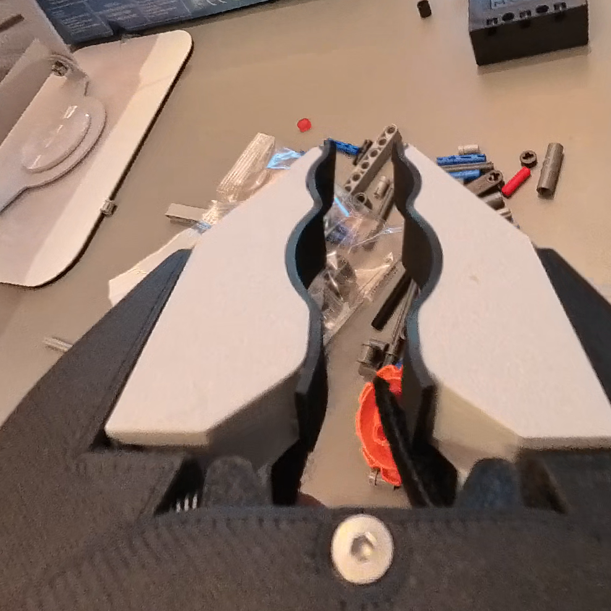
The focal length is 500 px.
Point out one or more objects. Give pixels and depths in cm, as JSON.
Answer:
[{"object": "grey holed beam", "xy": [370, 163], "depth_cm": 24.5}]

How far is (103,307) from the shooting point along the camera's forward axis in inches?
12.09

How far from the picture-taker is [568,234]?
192mm

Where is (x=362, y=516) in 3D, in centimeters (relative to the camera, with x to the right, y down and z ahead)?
(0.7, 2.1, 5.7)

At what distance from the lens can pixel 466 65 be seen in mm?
246

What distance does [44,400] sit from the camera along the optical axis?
3.02 inches

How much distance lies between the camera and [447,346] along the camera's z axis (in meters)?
0.076

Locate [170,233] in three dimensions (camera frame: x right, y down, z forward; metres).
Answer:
(-0.078, -0.048, 0.305)

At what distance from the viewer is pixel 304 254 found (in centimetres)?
10.0

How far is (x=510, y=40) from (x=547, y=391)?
0.223m

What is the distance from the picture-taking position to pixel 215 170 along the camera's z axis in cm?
30.9

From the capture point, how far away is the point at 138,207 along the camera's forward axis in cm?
32.8

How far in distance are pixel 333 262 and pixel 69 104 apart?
30.4 centimetres
